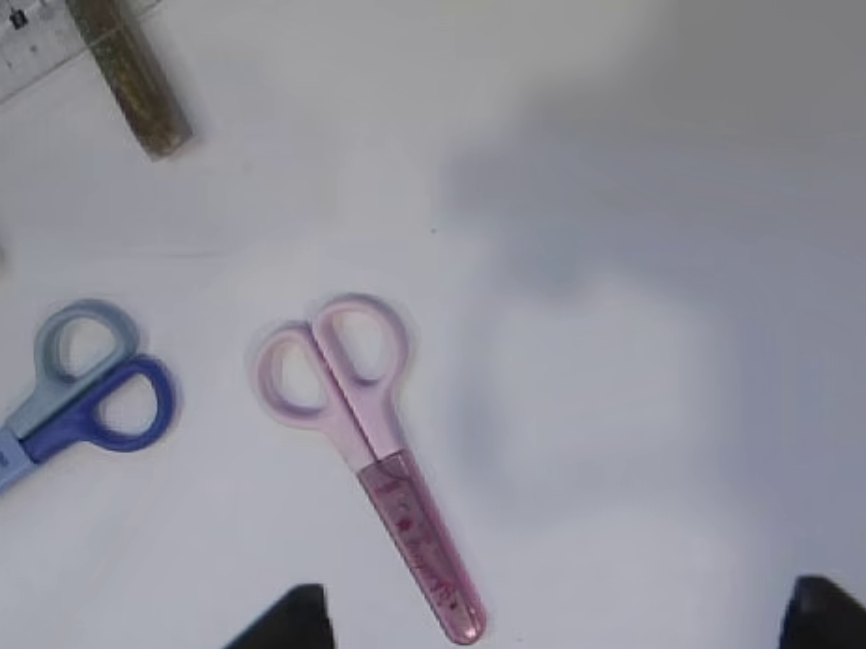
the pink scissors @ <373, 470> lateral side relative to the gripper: Left
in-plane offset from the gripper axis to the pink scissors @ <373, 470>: 2.2 in left; 2.8 in down
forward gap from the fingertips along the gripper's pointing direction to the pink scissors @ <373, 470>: 6.8 in
